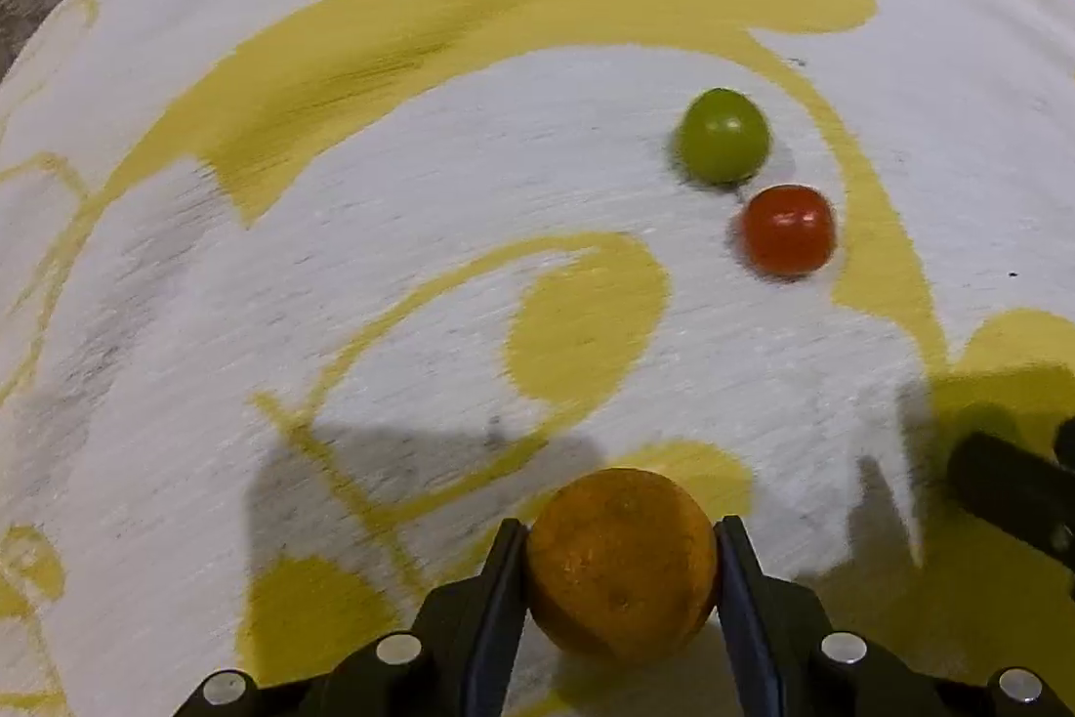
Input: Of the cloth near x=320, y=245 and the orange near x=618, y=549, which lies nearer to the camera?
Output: The orange
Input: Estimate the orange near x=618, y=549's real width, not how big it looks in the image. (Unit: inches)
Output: 1.3 inches
